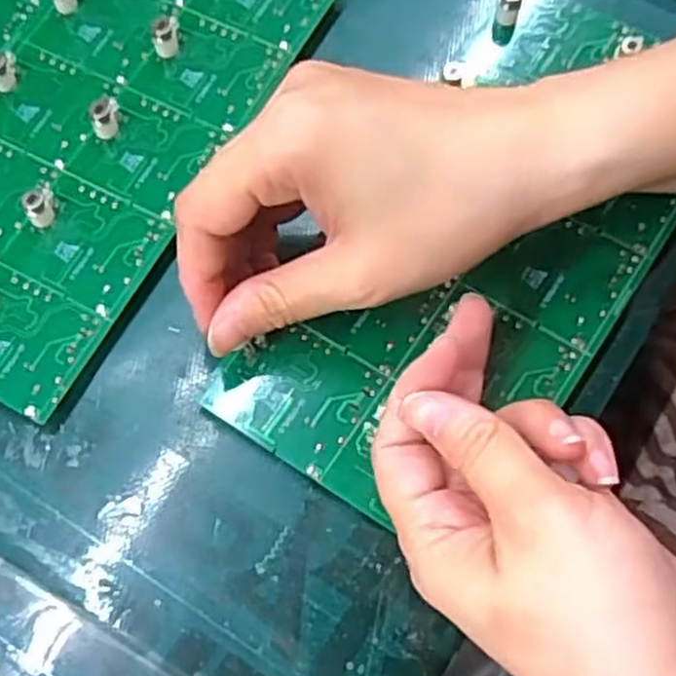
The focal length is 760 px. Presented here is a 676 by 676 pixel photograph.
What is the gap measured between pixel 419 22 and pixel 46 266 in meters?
0.194

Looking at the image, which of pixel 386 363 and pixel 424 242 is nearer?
pixel 424 242

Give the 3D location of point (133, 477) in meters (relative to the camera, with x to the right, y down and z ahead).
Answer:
(-0.073, 0.050, 0.260)

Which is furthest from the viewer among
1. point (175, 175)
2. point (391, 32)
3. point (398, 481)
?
point (391, 32)

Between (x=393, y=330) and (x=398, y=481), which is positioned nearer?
(x=398, y=481)

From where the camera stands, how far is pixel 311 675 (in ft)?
0.764

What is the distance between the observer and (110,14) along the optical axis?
0.337 meters

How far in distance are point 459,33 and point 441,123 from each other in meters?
0.137

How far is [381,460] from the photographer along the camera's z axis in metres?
0.231

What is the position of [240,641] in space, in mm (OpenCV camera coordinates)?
(-32, 101, 237)

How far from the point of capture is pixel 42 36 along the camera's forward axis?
0.330 metres

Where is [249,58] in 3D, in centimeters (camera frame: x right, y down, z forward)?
(-3.8, -11.3, 32.9)

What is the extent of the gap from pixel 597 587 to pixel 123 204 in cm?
21.9

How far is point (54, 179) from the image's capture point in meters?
0.302

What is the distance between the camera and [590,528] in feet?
0.604

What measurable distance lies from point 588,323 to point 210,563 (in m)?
0.159

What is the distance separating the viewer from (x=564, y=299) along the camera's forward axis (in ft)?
0.940

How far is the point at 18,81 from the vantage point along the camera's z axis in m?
0.320

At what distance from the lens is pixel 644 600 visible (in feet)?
0.568

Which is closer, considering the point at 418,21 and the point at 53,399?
the point at 53,399

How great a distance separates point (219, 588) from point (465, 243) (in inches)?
5.35

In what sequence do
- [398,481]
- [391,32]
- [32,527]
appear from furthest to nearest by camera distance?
[391,32], [32,527], [398,481]

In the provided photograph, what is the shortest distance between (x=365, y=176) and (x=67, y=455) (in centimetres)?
14.1
